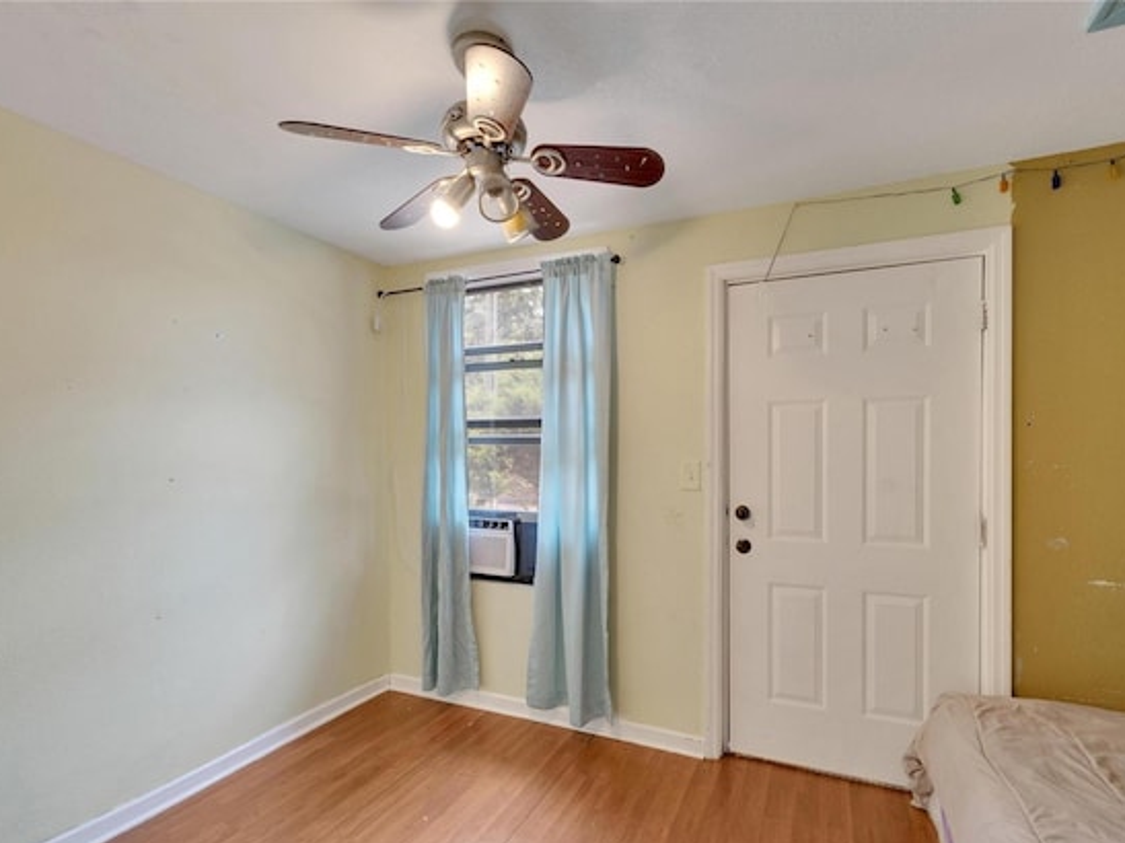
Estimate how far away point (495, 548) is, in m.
2.664
